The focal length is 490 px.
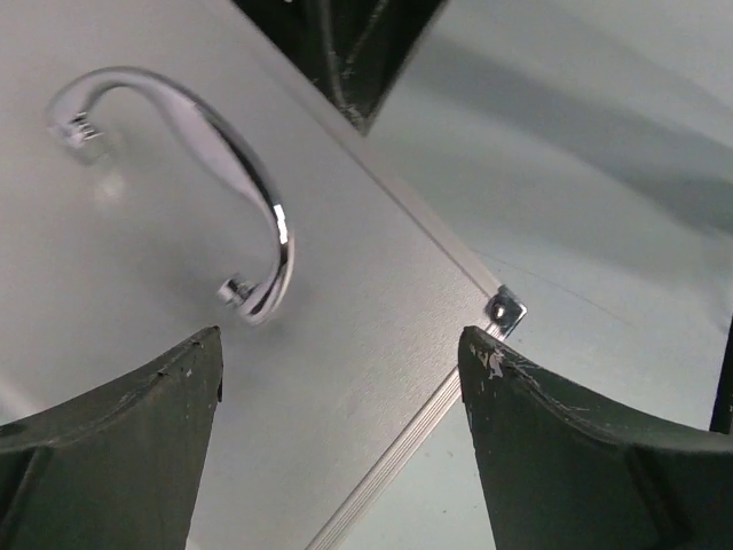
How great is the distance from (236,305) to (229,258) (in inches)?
0.69

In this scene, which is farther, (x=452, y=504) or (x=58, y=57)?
(x=452, y=504)

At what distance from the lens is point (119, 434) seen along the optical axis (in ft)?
0.26

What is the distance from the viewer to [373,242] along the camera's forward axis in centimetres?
19.1

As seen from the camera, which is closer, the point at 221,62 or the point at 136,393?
the point at 136,393

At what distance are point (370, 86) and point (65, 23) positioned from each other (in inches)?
4.71

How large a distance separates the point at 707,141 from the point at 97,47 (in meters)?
0.52

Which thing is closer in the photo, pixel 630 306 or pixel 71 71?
pixel 71 71

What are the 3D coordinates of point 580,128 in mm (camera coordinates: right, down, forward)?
(184, -126, 433)

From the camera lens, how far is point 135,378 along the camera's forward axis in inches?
3.91

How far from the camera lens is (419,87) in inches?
15.42

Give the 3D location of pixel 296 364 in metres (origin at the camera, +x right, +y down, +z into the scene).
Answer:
(-0.025, 0.032, 0.175)

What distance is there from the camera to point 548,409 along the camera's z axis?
8.6cm

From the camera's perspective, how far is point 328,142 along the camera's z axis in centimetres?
19.3

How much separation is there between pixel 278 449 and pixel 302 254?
7.0 cm

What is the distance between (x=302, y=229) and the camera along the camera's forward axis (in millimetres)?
183

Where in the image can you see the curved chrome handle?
(278, 229)

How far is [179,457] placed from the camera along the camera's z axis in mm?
108
